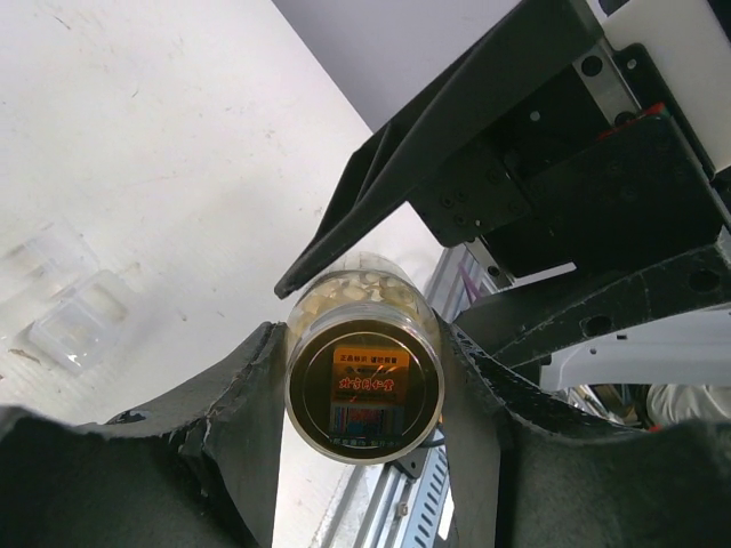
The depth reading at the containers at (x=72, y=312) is 278 millimeters.
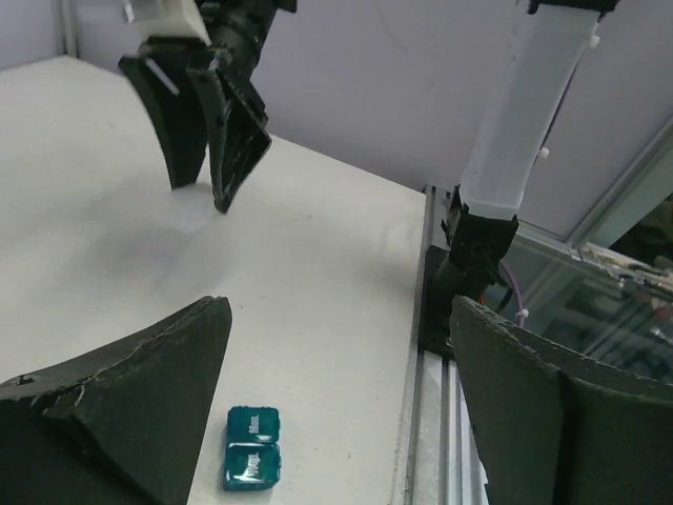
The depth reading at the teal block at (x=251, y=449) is 300 millimeters.
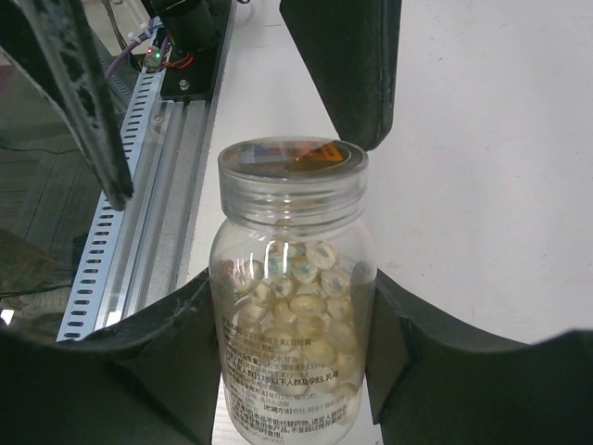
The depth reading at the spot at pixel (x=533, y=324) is 300 millimeters.
